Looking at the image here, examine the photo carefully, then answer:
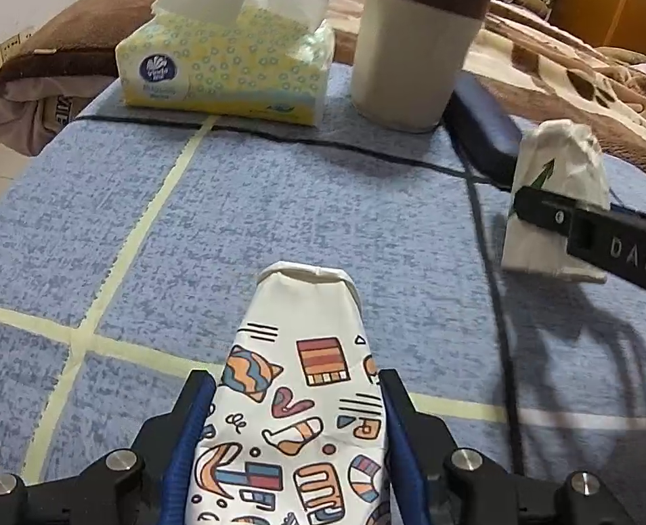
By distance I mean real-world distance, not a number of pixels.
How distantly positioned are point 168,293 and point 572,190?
0.625ft

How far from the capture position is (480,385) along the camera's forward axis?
151 millimetres

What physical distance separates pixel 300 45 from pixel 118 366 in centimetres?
20.2

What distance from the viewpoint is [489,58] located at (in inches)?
25.81

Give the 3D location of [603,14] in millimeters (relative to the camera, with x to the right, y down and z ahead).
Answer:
(1404, -1221, 1431)

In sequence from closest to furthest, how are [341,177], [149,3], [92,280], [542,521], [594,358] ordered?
1. [542,521]
2. [92,280]
3. [594,358]
4. [341,177]
5. [149,3]

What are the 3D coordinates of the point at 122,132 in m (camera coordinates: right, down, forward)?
(-0.118, -0.079, 0.220)

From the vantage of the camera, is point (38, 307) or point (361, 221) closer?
point (38, 307)

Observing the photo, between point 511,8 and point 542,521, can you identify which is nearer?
point 542,521

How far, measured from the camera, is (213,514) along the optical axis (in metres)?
0.074

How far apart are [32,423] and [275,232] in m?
0.128

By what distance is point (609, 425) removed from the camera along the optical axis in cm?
14.7

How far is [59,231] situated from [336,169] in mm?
147

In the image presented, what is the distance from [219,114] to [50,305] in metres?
0.161

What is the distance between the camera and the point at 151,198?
18.6cm

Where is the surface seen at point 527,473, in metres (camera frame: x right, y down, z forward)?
(0.078, 0.078, 0.128)

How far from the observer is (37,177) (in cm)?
18.2

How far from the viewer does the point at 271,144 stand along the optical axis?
23.2 centimetres

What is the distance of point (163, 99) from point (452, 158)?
19.0 cm

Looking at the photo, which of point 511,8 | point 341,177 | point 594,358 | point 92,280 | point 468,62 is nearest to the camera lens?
point 92,280

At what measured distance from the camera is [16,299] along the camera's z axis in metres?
0.134

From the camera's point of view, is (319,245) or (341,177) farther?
(341,177)

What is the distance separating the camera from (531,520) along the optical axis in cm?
6.3
